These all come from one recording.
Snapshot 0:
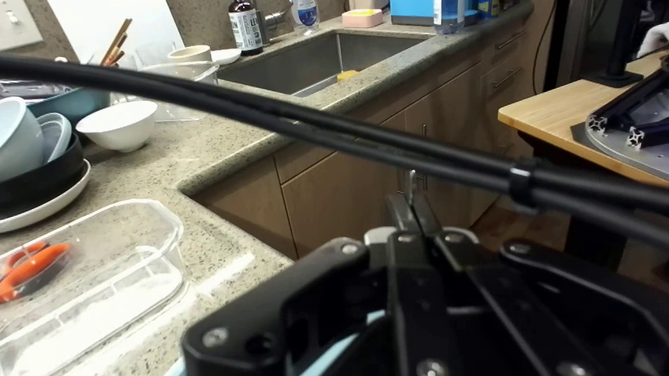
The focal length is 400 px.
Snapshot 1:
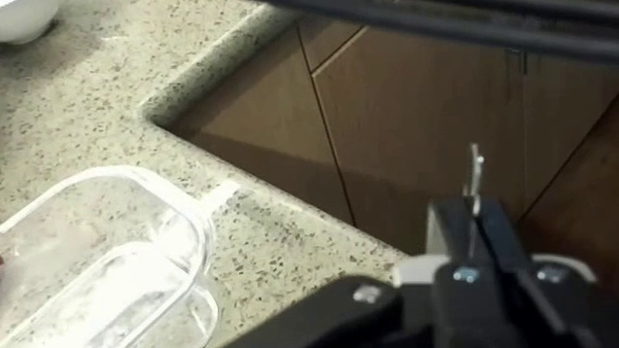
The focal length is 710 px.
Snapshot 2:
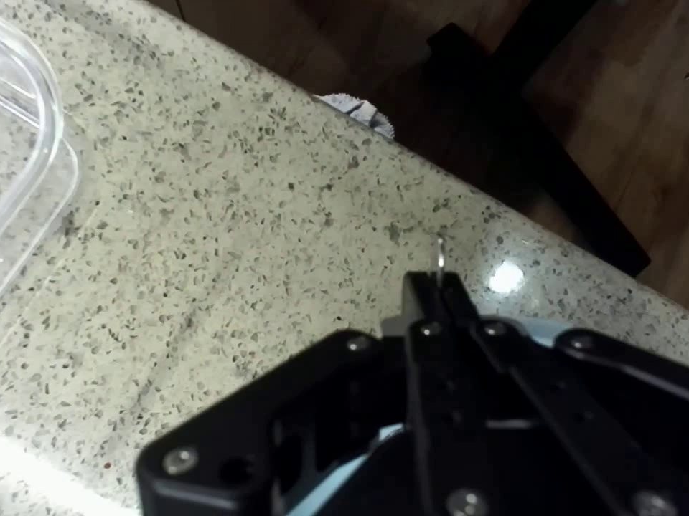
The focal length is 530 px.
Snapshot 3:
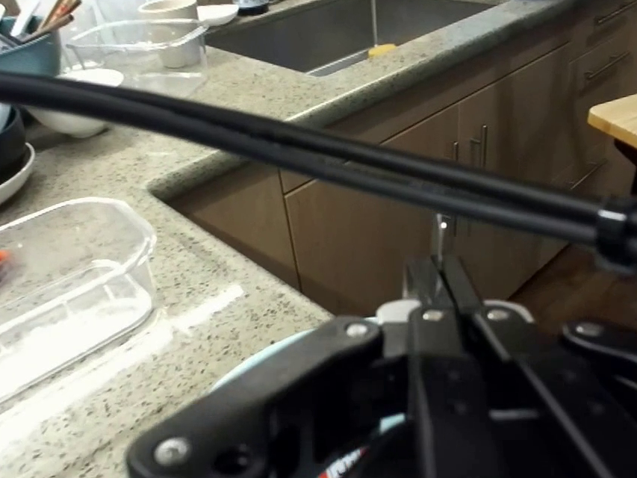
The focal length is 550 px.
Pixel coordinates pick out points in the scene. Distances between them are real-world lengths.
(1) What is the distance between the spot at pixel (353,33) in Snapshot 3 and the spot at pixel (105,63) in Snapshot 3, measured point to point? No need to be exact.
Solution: about 695 millimetres
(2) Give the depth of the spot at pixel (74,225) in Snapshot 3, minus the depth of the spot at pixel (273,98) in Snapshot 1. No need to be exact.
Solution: -185 millimetres
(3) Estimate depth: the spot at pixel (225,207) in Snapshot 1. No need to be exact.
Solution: about 456 millimetres
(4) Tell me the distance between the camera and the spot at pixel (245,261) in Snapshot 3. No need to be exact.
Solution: about 459 millimetres
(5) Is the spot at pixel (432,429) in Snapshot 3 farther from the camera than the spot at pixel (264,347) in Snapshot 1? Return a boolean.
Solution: false
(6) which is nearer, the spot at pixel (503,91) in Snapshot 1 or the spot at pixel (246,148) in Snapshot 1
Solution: the spot at pixel (246,148) in Snapshot 1
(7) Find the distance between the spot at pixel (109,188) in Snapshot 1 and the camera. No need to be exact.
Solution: about 493 millimetres
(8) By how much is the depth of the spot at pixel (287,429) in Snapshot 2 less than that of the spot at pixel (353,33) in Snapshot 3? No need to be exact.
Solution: 1256 millimetres
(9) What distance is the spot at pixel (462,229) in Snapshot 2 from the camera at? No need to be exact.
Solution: about 272 millimetres
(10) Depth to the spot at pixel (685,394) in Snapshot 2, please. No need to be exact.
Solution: about 102 millimetres
